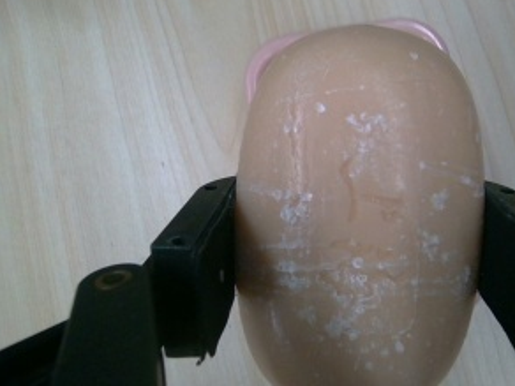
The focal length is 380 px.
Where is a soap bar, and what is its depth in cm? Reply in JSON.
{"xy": [360, 180], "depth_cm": 6.9}
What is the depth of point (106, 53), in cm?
19.4
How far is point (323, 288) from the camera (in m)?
0.070
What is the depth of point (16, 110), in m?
0.192
